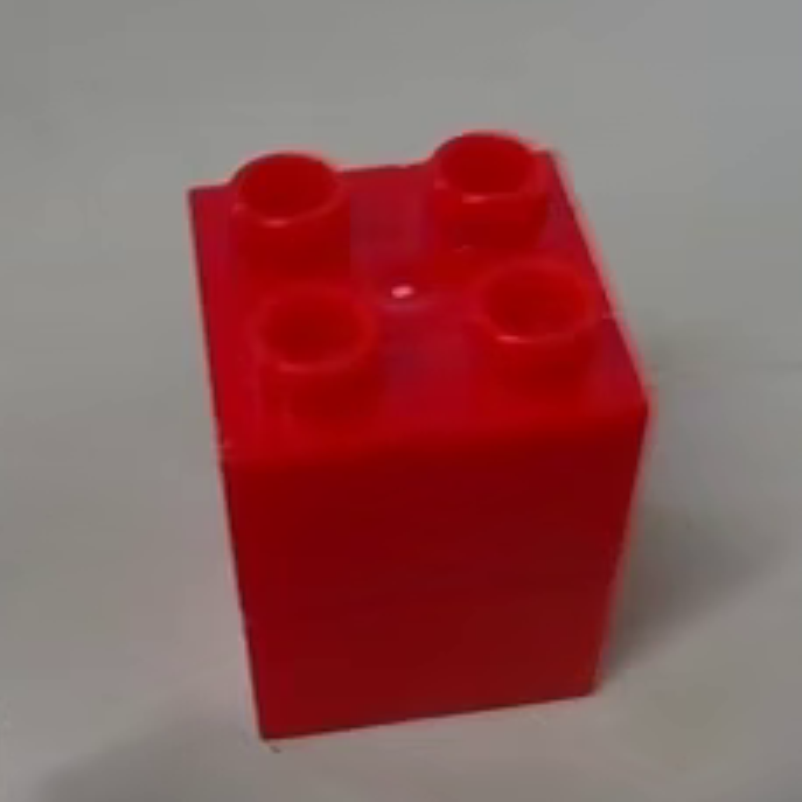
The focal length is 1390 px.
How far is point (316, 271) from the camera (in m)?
0.105
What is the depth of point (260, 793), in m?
0.117
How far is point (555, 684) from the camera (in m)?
0.120
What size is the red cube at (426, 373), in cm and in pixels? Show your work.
Real size ≈ 4.6 cm
Endpoints: (399, 166), (471, 711)
Size in pixels = √((471 − 399)² + (711 − 166)²) = 550 px
